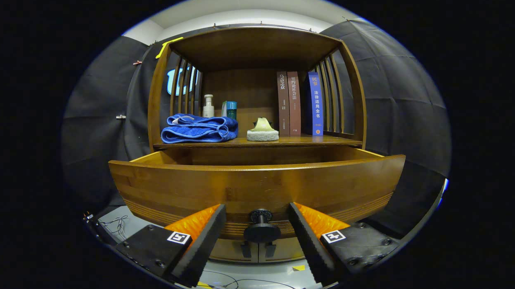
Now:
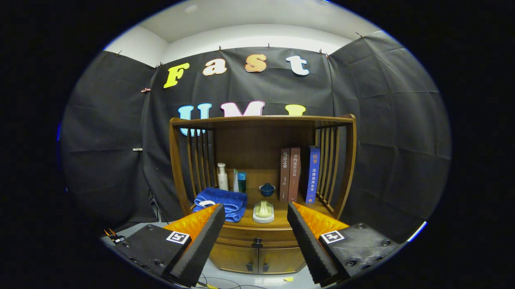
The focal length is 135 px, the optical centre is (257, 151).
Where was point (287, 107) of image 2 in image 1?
hidden
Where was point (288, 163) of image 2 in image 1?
[286, 85]
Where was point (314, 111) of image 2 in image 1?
hidden
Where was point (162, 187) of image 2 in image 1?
hidden
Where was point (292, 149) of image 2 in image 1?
[288, 72]
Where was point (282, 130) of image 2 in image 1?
[275, 69]
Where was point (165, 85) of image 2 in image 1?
[156, 56]
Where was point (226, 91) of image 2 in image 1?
hidden
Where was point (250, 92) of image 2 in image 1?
hidden
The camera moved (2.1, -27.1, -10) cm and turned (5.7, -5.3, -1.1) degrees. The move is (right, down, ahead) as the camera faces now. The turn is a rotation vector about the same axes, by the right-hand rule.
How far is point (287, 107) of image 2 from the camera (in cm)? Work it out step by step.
Same point in image 1: hidden, so can't triangulate
Depth by eye ≈ 98.4 cm
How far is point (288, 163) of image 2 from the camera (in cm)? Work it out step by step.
Same point in image 1: (286, 85)
Lens distortion: too large to triangulate
Depth by eye ≈ 52.0 cm
